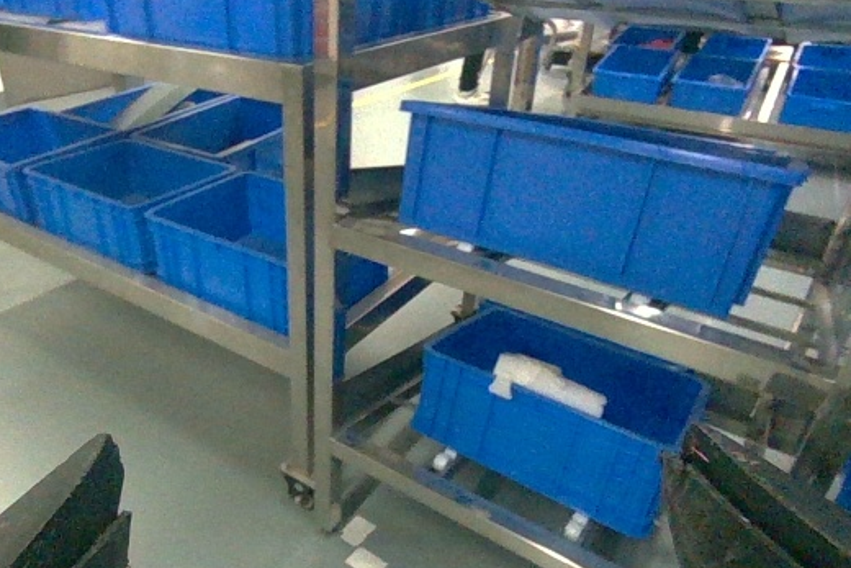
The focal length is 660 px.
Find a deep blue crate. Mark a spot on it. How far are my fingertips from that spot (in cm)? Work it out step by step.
Where the fingertips would meet: at (401, 460), depth ≈ 10.0 cm
Deep blue crate: at (666, 216), depth ≈ 74.2 cm
Ahead = object depth − fingertip depth = 74.2 − 10.0 = 64.2 cm
Right of the fingertips ≈ 35.5 cm
Down from the fingertips ≈ -12.9 cm
Distance = √(ahead² + right² + down²) = √(64.2² + 35.5² + (-12.9)²) = 74.5 cm
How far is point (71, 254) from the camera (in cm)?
154.5
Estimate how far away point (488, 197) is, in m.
0.867
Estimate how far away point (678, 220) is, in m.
0.736
